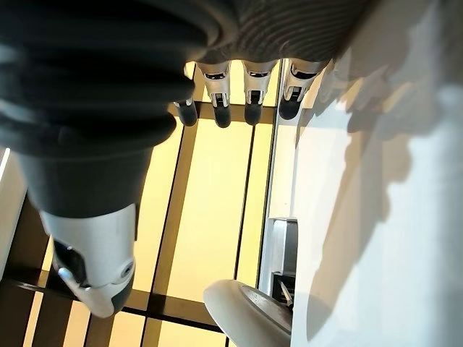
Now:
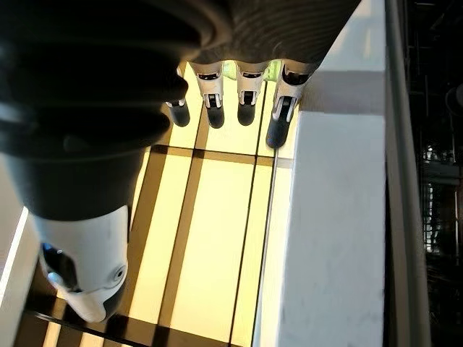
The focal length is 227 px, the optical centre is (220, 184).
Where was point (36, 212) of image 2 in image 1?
on the gripper
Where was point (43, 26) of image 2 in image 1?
on the gripper
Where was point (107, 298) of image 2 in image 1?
on the gripper
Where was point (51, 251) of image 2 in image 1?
on the gripper
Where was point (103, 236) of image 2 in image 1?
on the gripper
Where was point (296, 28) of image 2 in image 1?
on the gripper
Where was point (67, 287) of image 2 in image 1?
on the gripper
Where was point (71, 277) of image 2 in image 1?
on the gripper
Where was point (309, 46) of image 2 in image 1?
on the gripper
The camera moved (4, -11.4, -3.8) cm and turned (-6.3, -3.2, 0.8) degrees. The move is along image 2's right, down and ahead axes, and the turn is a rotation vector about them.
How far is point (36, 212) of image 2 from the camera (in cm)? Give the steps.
Match in image 1: it moves with the camera, so can't triangulate
Depth ≈ 6.2 cm
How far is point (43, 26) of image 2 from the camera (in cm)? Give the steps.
Match in image 1: it moves with the camera, so can't triangulate
Depth ≈ 4.1 cm
